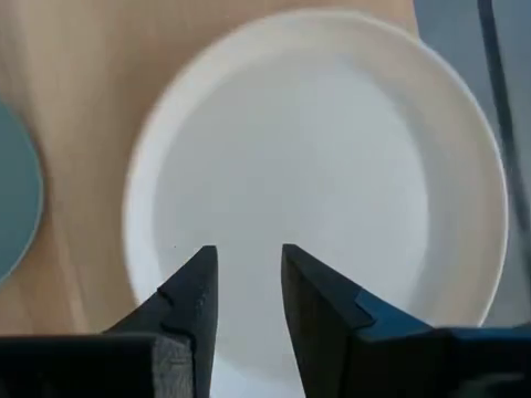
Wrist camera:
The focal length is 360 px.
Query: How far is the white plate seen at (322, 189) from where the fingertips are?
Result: Around 7.9 centimeters
